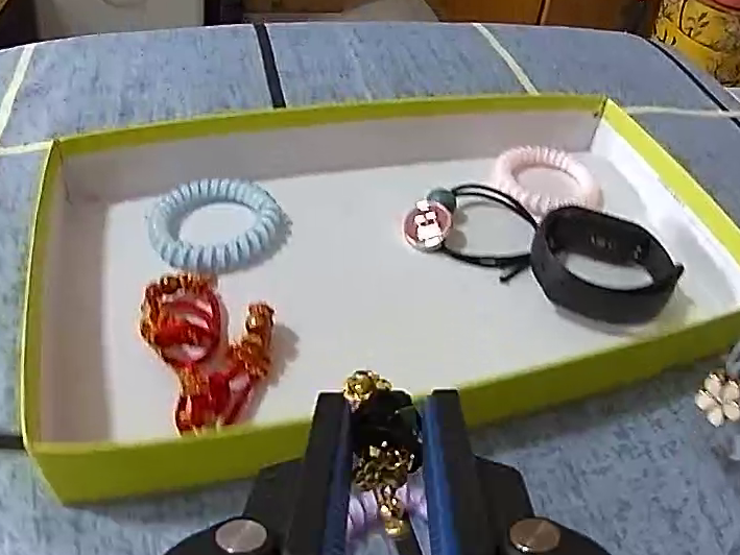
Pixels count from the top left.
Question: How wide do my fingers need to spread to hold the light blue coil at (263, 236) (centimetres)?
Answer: I'd put it at 5.6 cm.

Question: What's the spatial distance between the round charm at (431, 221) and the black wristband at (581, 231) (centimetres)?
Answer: 6.5 cm

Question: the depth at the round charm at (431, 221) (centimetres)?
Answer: It's roughly 26.1 cm from the lens.

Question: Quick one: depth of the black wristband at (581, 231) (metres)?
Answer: 0.264 m, roughly.

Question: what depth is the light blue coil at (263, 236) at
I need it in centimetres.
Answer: 24.8 cm, roughly.

